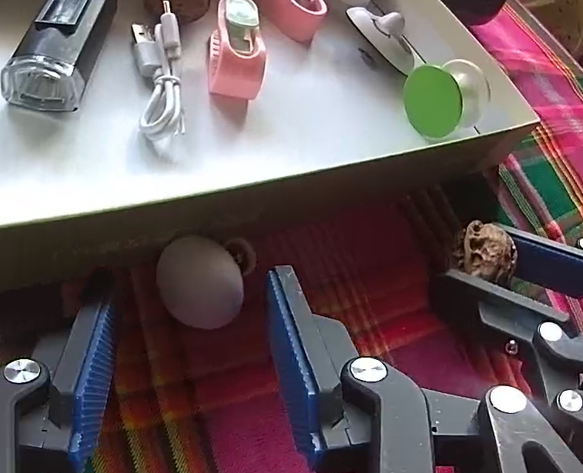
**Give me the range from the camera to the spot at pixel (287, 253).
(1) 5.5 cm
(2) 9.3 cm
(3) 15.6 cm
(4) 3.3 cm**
3

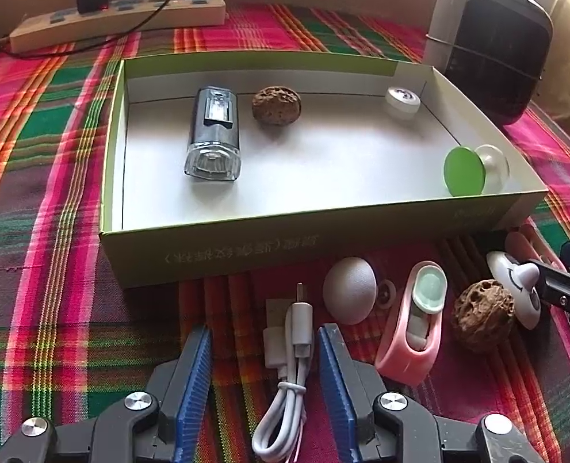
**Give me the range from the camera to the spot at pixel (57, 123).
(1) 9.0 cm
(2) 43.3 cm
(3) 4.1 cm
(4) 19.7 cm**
4

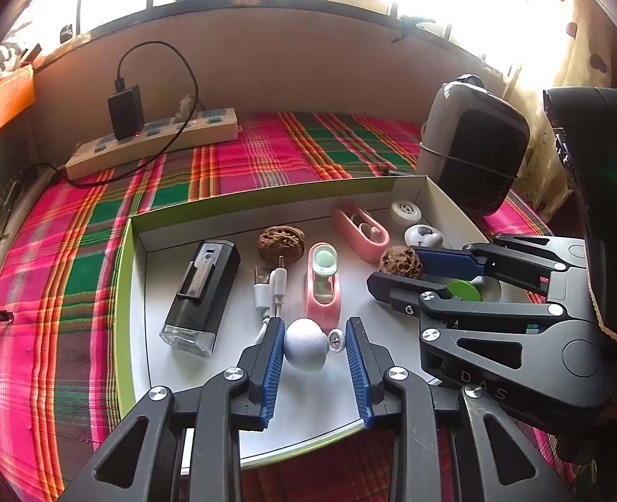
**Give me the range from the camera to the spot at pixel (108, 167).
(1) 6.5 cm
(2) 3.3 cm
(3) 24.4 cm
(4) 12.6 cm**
3

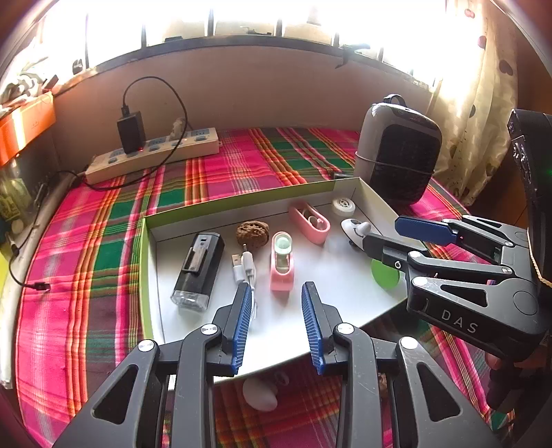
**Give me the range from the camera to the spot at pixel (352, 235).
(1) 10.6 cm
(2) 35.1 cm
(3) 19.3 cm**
3

